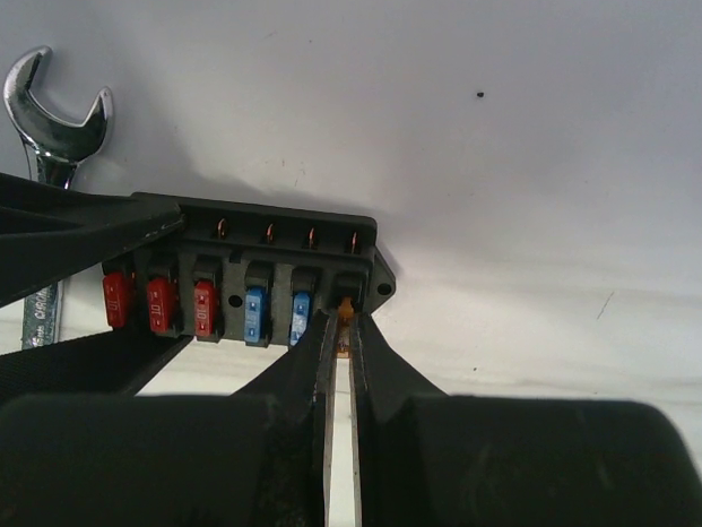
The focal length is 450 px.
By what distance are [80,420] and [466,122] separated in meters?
0.146

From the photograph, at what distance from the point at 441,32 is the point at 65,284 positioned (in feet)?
0.588

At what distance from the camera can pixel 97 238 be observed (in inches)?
4.80

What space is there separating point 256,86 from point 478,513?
0.487 ft

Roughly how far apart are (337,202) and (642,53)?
0.362 ft

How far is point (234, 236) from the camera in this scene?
0.515 feet

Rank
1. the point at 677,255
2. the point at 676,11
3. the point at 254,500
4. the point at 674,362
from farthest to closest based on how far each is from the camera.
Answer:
the point at 674,362
the point at 677,255
the point at 676,11
the point at 254,500

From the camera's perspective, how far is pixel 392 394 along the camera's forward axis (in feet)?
0.258

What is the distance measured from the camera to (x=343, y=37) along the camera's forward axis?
142 mm

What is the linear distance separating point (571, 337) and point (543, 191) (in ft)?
0.230

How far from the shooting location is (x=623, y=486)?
0.030 m

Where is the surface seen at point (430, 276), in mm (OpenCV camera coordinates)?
(32, 5, 180)

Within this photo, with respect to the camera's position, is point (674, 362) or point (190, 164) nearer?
point (190, 164)

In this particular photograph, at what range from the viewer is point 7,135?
6.32 inches

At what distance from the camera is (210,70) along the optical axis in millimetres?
148

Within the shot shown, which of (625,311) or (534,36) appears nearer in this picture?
(534,36)

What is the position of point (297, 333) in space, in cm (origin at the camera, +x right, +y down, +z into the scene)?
(-1.8, 2.4, 15.1)

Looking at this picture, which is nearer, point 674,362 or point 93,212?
point 93,212

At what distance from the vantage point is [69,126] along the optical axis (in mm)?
154

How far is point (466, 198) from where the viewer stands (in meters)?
0.164

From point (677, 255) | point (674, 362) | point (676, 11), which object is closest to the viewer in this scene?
point (676, 11)

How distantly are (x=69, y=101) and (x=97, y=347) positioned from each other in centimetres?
8.8

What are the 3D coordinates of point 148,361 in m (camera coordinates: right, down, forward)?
(-0.071, 0.035, 0.156)
